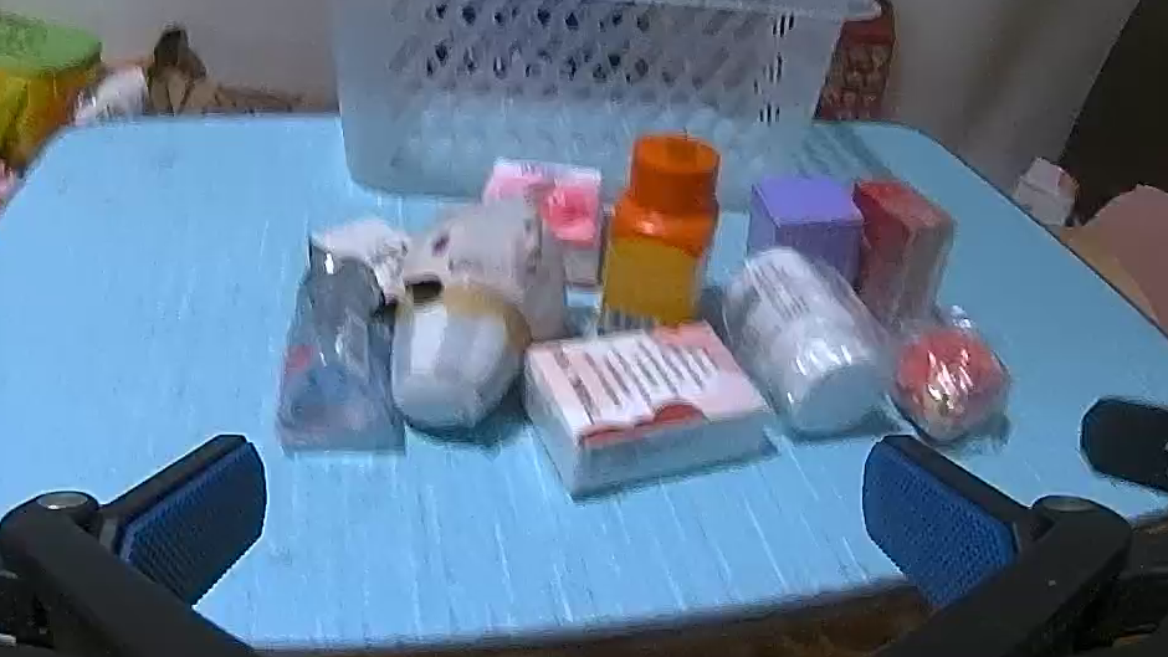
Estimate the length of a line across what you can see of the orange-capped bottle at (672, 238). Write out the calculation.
True span ~ 3.6 cm
Edge pixels: (612, 224), (708, 247)
Apparent span = sqrt((708 - 612)**2 + (247 - 224)**2) = 99 px
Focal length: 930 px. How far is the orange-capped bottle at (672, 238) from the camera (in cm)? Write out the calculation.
Depth = focal length * true span / apparent span = 930 * 3.6 / 99 = 33.8 cm
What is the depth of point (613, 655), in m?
0.24
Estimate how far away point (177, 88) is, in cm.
113.9
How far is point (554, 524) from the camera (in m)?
0.27
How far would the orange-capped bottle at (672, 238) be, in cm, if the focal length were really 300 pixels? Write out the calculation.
Depth = focal length * true span / apparent span = 300 * 3.6 / 99 = 10.9 cm
